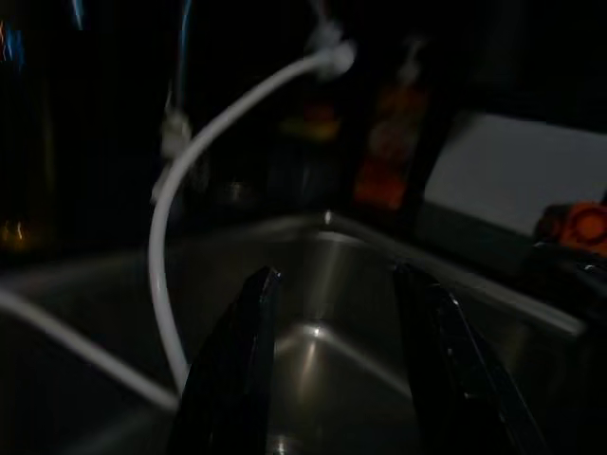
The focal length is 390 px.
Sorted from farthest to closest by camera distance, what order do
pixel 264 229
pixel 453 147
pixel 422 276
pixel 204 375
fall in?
pixel 453 147
pixel 264 229
pixel 422 276
pixel 204 375

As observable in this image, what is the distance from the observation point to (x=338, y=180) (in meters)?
0.686

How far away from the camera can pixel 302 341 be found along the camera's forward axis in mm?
608

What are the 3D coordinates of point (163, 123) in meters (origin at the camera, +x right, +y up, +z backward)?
(-0.157, 0.112, -0.429)

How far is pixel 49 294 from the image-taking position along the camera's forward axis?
341 mm

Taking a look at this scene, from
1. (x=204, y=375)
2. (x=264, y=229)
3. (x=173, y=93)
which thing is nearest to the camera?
(x=204, y=375)

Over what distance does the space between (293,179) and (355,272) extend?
176 mm

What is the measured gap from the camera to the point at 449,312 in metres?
0.082

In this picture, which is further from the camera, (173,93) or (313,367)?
(313,367)

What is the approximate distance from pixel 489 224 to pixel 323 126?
14.05 inches

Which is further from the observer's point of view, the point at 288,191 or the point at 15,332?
the point at 288,191

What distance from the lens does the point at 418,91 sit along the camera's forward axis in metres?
0.630

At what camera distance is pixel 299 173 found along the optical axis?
2.029 ft

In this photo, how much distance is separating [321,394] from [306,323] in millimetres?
107

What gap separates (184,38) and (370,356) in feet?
1.616

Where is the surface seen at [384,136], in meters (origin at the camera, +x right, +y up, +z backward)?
(0.129, 0.145, -0.638)

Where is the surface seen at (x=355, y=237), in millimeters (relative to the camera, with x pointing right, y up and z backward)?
(77, -19, -613)

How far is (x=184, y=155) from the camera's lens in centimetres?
33.0

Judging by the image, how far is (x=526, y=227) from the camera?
2.211 ft

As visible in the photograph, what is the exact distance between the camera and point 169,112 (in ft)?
1.408

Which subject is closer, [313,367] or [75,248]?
[75,248]

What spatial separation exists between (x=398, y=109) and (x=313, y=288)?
0.317m
